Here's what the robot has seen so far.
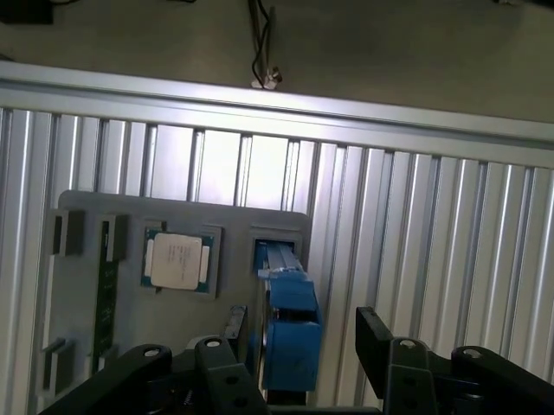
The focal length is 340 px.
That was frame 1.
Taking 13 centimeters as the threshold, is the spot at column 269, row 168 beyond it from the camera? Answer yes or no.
Yes.
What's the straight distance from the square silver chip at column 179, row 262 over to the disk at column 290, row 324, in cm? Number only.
16
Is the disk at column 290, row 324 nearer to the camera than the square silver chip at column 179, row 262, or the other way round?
disk
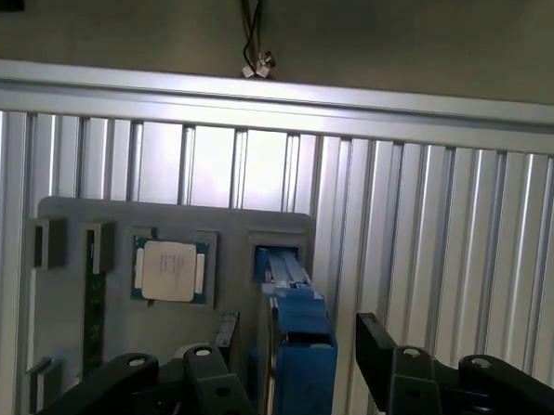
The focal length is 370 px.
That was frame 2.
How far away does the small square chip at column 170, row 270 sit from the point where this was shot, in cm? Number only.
26
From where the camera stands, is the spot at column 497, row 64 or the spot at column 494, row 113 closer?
spot at column 494, row 113
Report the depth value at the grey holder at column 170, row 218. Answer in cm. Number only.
27
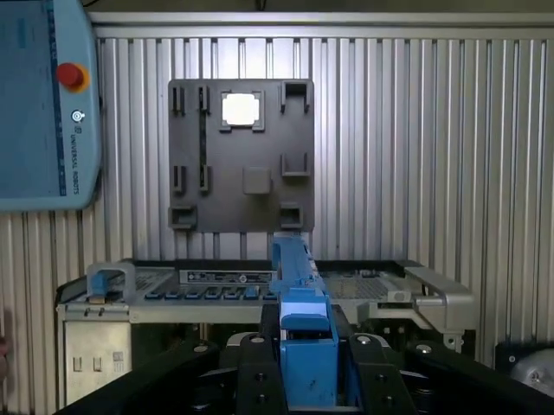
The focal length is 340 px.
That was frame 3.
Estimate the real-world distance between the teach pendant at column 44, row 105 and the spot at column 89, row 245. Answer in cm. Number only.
20
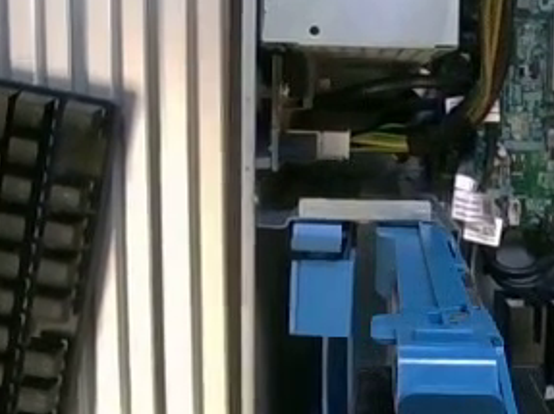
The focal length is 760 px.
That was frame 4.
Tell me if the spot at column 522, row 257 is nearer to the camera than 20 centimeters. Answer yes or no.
No.
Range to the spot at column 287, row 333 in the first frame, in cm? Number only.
12
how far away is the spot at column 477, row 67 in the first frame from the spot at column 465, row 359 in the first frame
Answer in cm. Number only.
129
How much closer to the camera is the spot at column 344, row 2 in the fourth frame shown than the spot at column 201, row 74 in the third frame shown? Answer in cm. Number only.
25
